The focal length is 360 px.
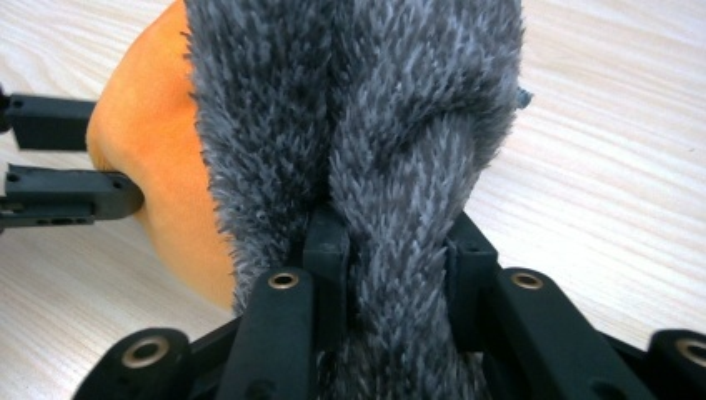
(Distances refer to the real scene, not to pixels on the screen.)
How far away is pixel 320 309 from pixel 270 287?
1.2cm

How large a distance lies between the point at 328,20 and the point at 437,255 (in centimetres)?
5.2

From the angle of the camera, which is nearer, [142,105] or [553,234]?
[142,105]

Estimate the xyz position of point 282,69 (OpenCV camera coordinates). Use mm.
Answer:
(-14, -26, 71)

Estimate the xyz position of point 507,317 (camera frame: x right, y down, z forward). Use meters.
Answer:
(0.027, 0.020, 0.062)

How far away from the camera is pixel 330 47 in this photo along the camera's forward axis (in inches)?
2.92

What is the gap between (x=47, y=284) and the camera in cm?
17.3

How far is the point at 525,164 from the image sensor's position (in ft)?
0.667

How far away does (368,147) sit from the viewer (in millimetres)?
74

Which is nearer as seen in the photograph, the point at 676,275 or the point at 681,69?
the point at 676,275

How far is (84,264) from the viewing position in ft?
0.582

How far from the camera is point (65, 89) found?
0.227 metres

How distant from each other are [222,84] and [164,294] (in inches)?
5.37

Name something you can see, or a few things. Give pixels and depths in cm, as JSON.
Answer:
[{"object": "grey fur", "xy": [358, 109], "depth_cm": 7.3}, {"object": "orange plush", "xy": [150, 125], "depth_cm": 12.3}]

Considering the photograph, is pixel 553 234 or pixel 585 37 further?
pixel 585 37

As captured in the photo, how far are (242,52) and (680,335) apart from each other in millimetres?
90

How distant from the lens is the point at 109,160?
5.26 inches

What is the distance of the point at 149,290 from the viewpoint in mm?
172
